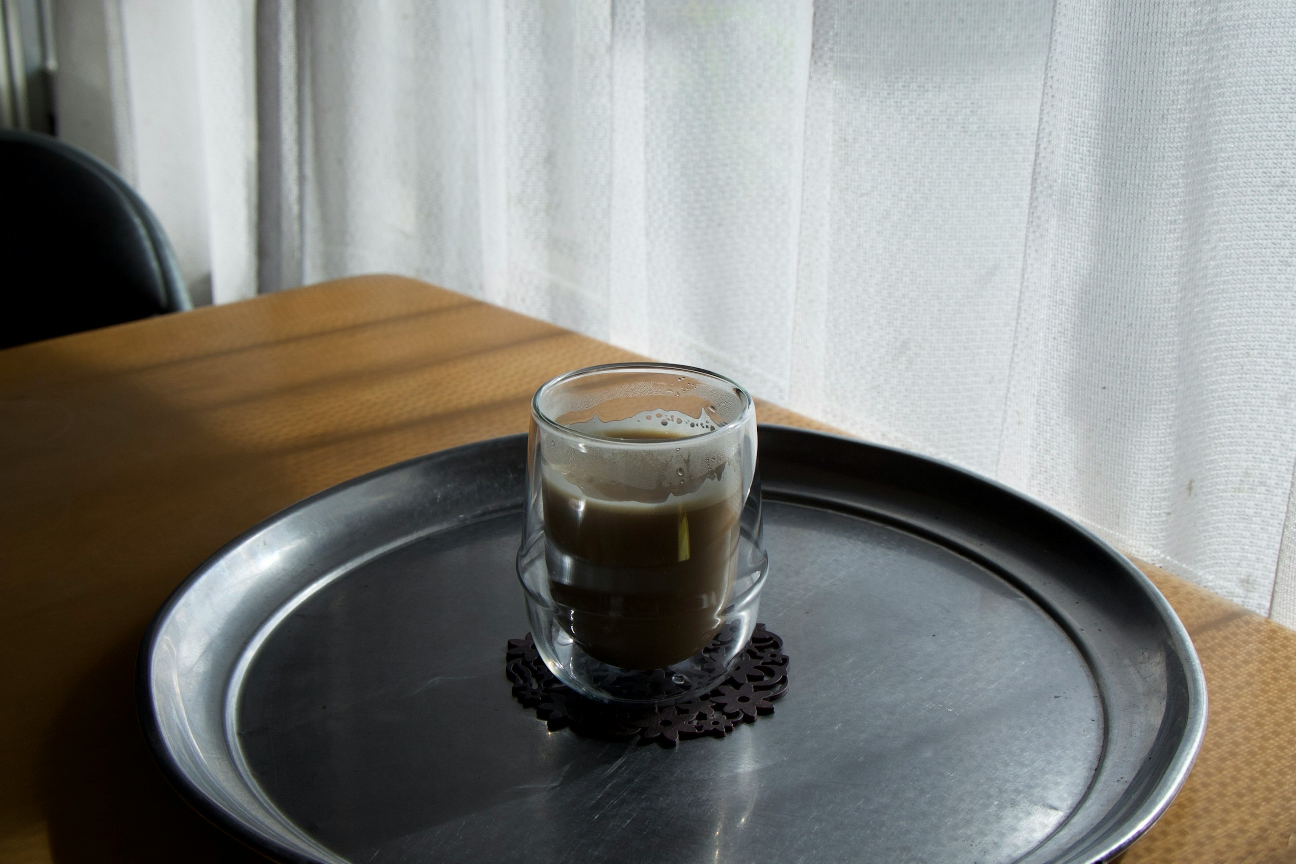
Estimate the camera's range to the clear glass cup. Use centimetres.

The clear glass cup is at a depth of 50.9 centimeters.

Estimate the camera's range to the rim of glass near (638,366). Use centimetres.

The rim of glass near (638,366) is at a depth of 56.7 centimeters.

Estimate the camera's range to the dark flower-patterned coaster near (666,720). Use centimetres.

The dark flower-patterned coaster near (666,720) is at a depth of 52.6 centimeters.

Estimate the camera's range to the brown liquid. Use centimetres.

The brown liquid is at a depth of 51.4 centimeters.

Estimate the camera's range to pixel (116,569). Use centimetres.

Pixel (116,569) is at a depth of 64.7 centimeters.

Estimate the camera's range to pixel (69,658). Use centimetres.

Pixel (69,658) is at a depth of 58.3 centimeters.

